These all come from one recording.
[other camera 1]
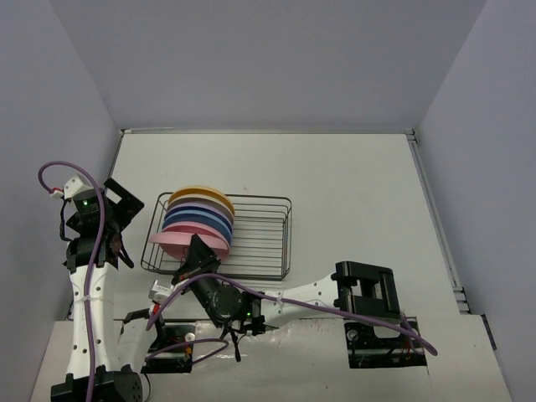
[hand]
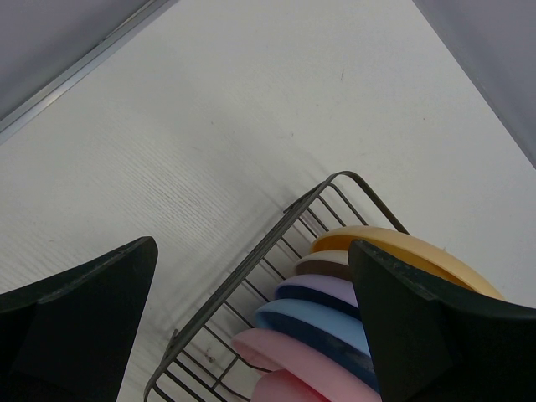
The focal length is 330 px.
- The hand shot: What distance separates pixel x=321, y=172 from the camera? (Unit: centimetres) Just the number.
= 40.6
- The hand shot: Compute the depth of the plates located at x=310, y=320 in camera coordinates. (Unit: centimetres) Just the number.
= 22.7
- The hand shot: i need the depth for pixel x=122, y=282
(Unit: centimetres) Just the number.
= 11.4
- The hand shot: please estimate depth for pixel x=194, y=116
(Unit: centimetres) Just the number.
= 35.4
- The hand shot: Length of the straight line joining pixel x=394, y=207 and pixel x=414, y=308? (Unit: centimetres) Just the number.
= 38.3
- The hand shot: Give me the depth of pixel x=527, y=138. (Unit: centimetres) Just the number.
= 56.9
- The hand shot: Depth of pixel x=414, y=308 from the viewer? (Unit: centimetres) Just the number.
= 8.7
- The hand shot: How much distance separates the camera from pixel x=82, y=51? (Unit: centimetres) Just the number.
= 33.7
